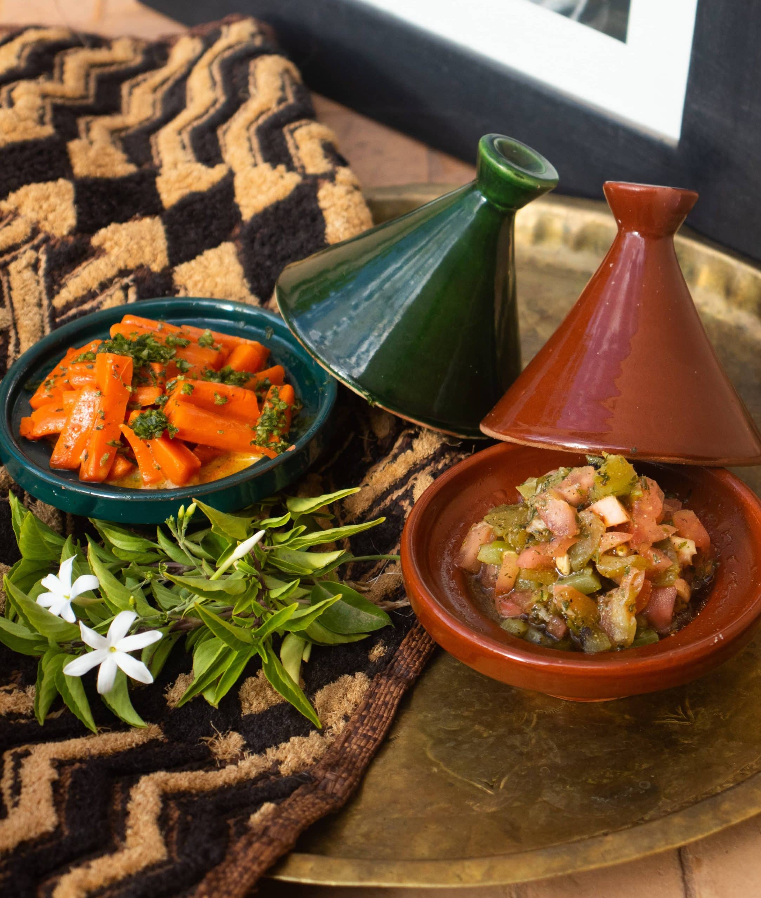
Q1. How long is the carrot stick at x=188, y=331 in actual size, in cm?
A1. Approximately 6.5 cm.

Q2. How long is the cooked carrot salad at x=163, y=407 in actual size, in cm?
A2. Approximately 11.6 cm.

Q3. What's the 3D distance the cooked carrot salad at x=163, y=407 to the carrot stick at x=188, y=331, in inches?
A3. Somewhere around 2.4 in.

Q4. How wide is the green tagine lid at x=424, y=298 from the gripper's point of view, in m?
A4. I'd say 0.129 m.

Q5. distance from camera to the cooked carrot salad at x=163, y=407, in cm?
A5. Looks like 60.7 cm.

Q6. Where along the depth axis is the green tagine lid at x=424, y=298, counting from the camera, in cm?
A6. Somewhere near 61.0 cm.

